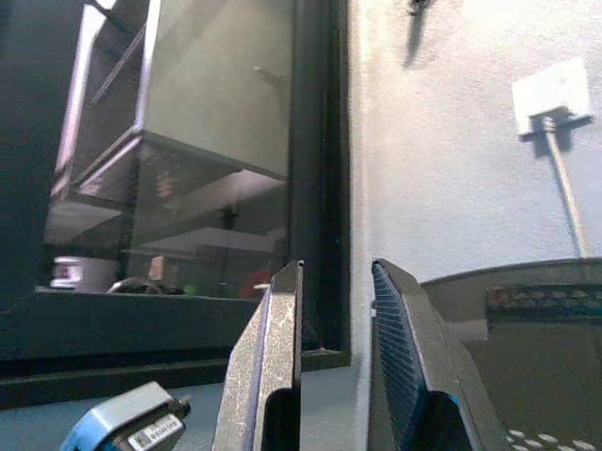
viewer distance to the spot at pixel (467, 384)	6.8 cm
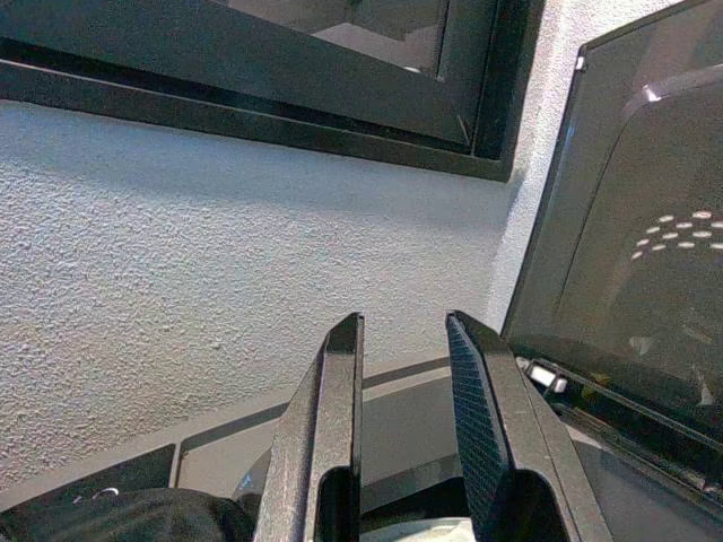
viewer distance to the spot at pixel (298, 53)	40.0 cm
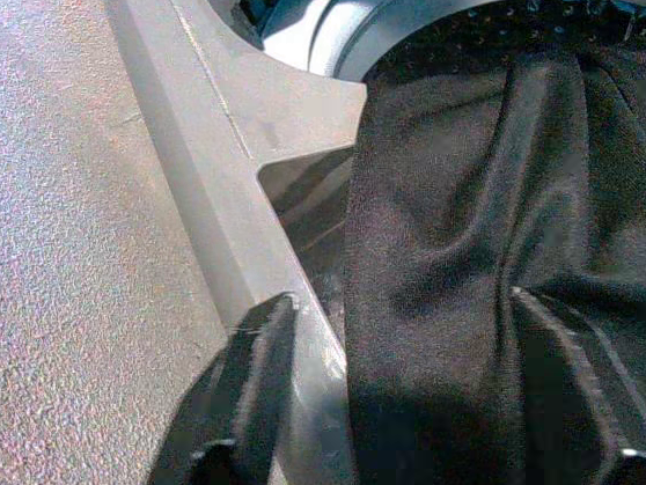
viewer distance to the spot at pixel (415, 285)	10.7 cm
